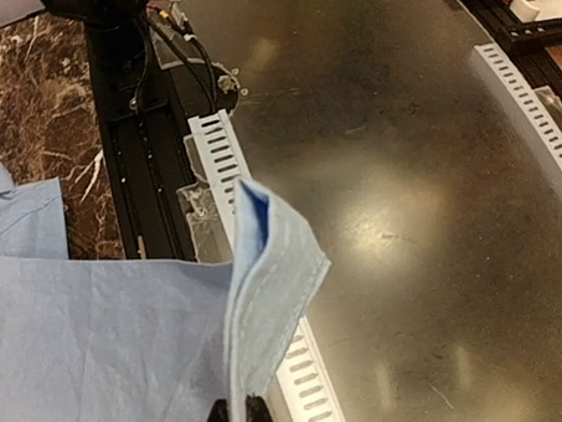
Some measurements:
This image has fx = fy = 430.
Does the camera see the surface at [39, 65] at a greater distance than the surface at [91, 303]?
Yes
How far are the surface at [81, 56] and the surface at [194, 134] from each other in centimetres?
19.0 cm
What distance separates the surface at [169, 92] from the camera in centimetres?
42.2 cm
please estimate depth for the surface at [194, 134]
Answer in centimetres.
40.0 cm
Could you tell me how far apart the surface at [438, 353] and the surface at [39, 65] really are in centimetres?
52.6 cm
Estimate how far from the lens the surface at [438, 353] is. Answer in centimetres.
33.0 cm
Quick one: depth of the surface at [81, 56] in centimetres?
44.0 cm
